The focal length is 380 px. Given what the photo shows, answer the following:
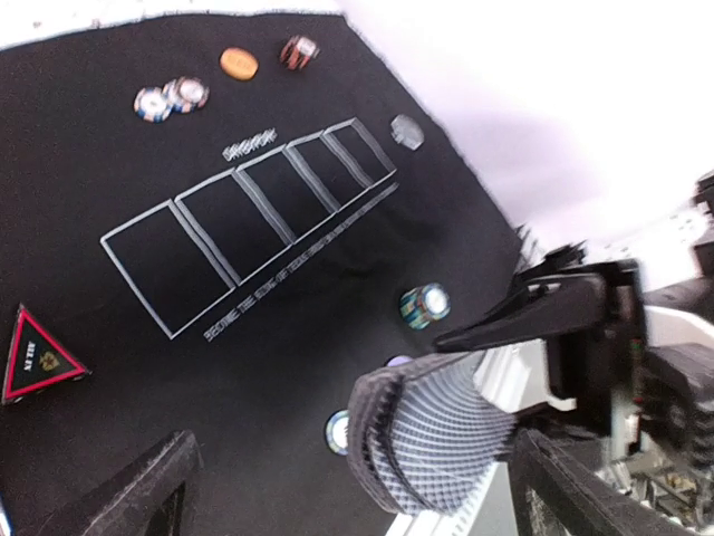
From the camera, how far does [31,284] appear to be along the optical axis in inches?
7.87

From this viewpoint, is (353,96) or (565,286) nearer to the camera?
(565,286)

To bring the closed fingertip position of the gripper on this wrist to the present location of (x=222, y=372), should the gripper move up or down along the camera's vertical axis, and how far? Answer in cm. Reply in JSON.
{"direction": "down", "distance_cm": 3.1}

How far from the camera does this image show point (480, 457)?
141 millimetres

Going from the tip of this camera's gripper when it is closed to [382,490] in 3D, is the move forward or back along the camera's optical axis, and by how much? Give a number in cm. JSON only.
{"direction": "forward", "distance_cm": 1.8}

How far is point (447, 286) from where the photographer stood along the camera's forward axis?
49.0 cm

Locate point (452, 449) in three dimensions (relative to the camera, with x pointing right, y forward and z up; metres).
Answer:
(0.038, 0.133, -0.073)

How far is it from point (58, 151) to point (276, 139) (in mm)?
234

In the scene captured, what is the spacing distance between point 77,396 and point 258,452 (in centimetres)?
13.8

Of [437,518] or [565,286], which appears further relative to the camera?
[437,518]

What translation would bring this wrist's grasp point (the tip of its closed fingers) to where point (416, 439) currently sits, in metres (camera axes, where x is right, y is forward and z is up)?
(0.022, 0.029, -0.010)

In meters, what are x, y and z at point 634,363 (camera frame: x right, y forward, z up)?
(0.129, 0.138, -0.046)

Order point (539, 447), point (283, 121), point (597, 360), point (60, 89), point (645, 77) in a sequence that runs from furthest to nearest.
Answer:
point (645, 77) > point (283, 121) > point (60, 89) > point (597, 360) > point (539, 447)

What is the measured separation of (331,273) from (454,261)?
8.64 inches

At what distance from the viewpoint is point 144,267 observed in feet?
0.861

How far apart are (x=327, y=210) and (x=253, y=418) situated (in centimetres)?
23.1

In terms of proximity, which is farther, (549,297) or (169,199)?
(169,199)

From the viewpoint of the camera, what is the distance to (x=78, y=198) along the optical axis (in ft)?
0.801

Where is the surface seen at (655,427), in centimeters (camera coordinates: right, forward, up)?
(11.1, 10.0, -6.0)

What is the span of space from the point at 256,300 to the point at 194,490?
0.230 m

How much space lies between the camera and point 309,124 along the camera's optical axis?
454 mm

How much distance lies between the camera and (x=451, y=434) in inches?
5.39

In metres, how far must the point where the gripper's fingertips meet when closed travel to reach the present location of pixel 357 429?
0.031

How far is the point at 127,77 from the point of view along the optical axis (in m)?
0.311

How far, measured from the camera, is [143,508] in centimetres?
6.2

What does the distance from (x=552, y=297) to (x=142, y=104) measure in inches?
14.85

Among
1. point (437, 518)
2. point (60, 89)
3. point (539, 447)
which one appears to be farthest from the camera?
point (437, 518)
